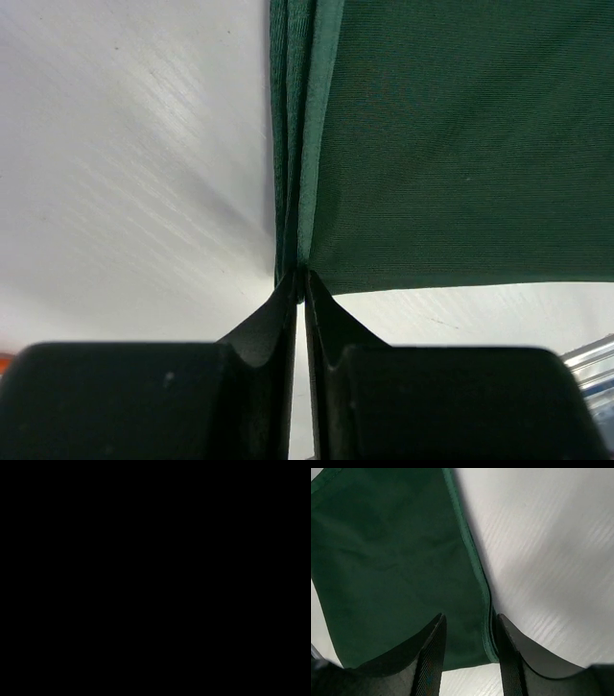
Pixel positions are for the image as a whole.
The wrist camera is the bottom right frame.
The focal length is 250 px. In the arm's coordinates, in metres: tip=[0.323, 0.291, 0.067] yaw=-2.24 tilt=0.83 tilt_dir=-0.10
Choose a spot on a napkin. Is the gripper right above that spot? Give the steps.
Napkin: at (391, 564)
Going straight down, the gripper lands at: (505, 600)
Gap right in the picture ≈ -0.118 m
Gap up in the picture ≈ 0.022 m
Picture right, in the arm's axes = (cos(yaw), sin(yaw)) = (cos(-2.24), sin(-2.24)) = (-0.620, -0.784)
Picture up, in the arm's axes = (-sin(yaw), cos(yaw)) = (0.784, -0.620)
Move = gap right · picture right + gap up · picture up = -0.118 · (-0.620, -0.784) + 0.022 · (0.784, -0.620) = (0.090, 0.079) m
Goal = tip + move = (0.323, 0.291) + (0.090, 0.079) = (0.413, 0.370) m
Distance to move = √(0.090² + 0.079²) = 0.120 m
Lined up (within 0.02 m)? 0.120 ≥ 0.02, so no
